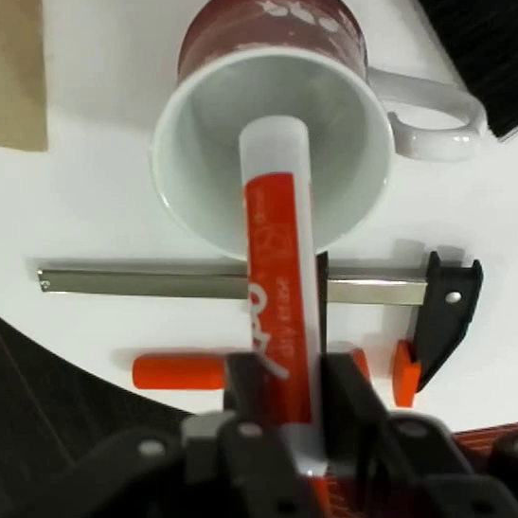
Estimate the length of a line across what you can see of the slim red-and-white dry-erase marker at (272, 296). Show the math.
Real size ≈ 1.6 cm
Edge pixels: (249, 298), (317, 294)
Size in pixels = √((317 - 249)² + (298 - 294)²) = 68 px
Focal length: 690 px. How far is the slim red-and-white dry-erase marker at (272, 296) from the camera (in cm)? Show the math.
Distance from the camera = focal length × real size / size in pixels = 690 × 1.6 / 68 = 16.2 cm
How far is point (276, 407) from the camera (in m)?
0.162
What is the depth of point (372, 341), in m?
0.441
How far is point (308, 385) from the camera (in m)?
0.161
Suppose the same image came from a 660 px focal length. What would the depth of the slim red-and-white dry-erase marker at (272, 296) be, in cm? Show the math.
Distance from the camera = focal length × real size / size in pixels = 660 × 1.6 / 68 = 15.5 cm
